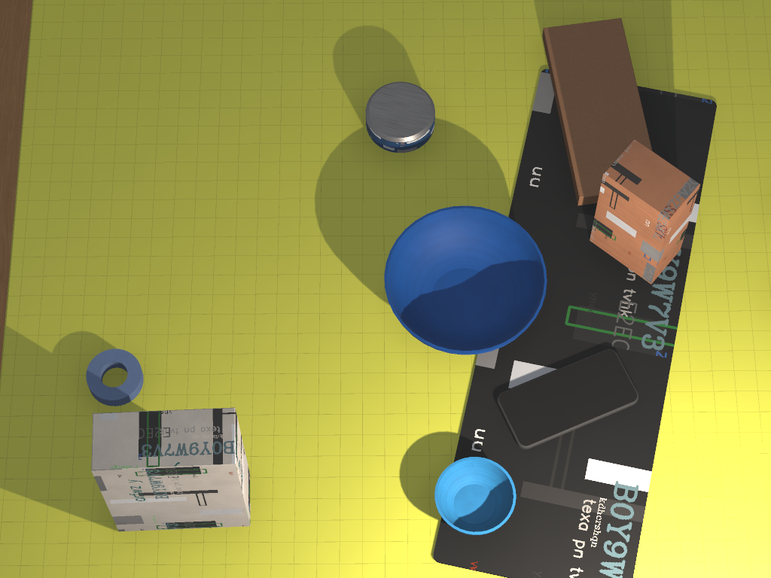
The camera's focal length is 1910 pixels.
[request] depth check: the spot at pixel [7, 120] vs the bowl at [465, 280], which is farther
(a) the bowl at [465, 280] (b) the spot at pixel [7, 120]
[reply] (b) the spot at pixel [7, 120]
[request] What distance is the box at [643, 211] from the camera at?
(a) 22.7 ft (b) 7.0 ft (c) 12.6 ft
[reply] (b) 7.0 ft
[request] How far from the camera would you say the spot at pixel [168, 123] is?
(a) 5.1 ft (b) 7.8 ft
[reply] (b) 7.8 ft
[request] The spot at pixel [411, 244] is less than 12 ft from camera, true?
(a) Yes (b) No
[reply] (a) Yes
